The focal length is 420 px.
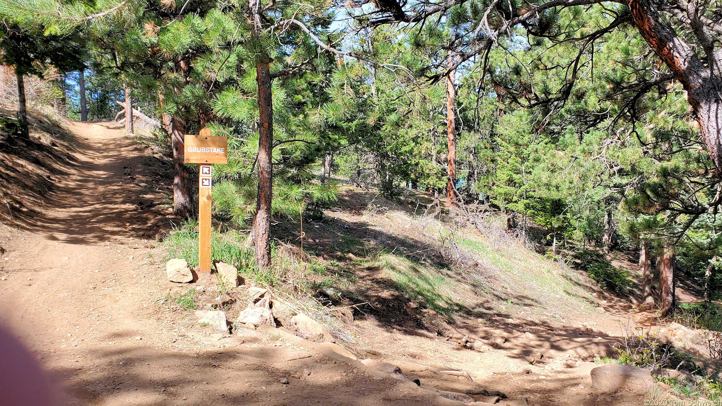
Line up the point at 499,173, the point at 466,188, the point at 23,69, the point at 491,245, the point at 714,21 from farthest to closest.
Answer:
the point at 466,188 → the point at 499,173 → the point at 491,245 → the point at 23,69 → the point at 714,21

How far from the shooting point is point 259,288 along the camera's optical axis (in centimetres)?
535

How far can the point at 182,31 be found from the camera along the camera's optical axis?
19.2 ft

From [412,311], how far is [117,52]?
665 cm

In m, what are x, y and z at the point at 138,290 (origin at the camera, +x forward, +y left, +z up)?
(4.96, 2.64, -1.03)

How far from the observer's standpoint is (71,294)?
15.4 feet

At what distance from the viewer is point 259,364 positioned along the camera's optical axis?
12.0 feet

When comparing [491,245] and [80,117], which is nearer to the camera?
[491,245]

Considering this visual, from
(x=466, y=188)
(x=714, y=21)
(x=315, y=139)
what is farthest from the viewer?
(x=466, y=188)

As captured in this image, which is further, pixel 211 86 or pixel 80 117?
pixel 80 117

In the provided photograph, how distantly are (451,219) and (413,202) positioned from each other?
2715 millimetres

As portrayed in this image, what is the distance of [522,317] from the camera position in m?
10.1

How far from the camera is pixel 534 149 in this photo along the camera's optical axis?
54.5 feet

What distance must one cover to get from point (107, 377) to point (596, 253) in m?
20.7

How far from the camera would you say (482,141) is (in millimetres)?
19062

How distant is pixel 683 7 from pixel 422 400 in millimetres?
4138

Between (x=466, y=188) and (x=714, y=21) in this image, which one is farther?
(x=466, y=188)

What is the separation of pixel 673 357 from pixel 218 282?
6.40 m

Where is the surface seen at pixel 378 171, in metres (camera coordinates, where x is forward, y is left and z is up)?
(16.31, -0.67, 1.22)

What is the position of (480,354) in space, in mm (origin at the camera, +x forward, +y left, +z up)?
(6727, -1928, -2431)

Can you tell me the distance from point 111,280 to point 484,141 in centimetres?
1688

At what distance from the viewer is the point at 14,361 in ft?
3.64

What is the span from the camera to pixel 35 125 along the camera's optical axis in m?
14.5
